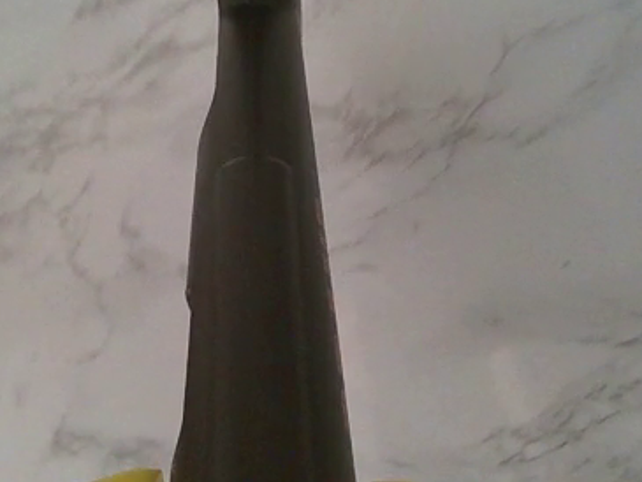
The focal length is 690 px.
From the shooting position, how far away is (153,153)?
1.125ft

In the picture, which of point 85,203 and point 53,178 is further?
point 53,178

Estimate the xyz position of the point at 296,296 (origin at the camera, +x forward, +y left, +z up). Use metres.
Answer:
(0.093, 0.003, -0.007)

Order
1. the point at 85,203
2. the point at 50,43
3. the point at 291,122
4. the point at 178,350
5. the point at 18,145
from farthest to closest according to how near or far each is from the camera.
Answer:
the point at 50,43 > the point at 18,145 > the point at 85,203 > the point at 178,350 > the point at 291,122

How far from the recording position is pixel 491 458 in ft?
0.69

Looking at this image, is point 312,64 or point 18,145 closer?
point 312,64

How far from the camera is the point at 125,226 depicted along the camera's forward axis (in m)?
0.33

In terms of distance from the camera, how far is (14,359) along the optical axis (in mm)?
340

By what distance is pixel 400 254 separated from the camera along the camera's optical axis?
0.826 feet

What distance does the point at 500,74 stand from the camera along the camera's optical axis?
259 mm

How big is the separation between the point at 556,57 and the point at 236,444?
0.700 feet

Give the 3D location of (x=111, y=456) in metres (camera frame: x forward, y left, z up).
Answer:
(0.284, 0.088, -0.091)

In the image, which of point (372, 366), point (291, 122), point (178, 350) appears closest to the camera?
point (291, 122)

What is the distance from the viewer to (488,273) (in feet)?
0.76

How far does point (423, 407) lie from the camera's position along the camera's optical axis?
0.743 feet

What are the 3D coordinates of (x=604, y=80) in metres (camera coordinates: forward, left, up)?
(0.238, -0.094, 0.054)

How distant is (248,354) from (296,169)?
0.114 ft

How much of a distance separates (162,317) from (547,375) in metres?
0.16

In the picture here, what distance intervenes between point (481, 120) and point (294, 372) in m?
0.19

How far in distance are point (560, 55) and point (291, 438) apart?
21.0 cm

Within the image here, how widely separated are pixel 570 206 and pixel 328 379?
0.530ft

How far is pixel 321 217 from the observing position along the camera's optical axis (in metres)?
0.11

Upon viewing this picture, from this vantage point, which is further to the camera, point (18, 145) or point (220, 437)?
point (18, 145)
